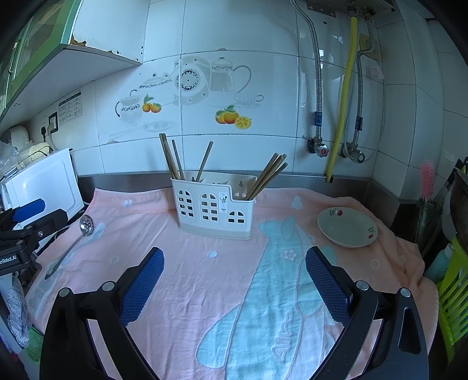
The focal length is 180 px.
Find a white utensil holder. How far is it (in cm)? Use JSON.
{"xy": [210, 207], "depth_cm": 40.4}
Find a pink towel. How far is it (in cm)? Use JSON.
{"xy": [207, 277], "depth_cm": 32.6}
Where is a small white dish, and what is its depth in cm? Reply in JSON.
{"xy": [350, 229], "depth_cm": 43.0}
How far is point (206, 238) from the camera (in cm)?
43.3
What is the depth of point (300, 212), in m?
0.53
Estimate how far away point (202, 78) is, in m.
0.41
